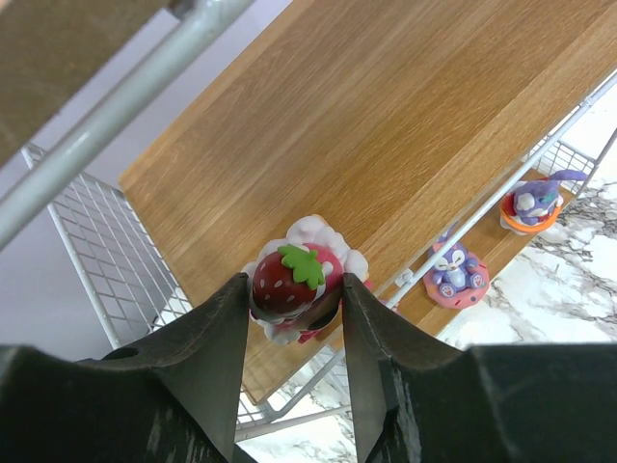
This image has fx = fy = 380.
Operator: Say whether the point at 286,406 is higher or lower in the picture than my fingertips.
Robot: lower
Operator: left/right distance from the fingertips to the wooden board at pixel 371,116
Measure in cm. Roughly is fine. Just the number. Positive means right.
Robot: 4
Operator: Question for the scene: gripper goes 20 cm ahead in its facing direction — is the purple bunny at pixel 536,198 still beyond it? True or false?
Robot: false
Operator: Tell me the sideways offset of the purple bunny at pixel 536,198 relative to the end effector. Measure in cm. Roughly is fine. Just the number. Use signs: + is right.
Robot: 20
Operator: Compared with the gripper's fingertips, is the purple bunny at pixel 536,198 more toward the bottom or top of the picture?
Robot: top
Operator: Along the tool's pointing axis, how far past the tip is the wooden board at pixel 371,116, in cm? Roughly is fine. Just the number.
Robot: 10
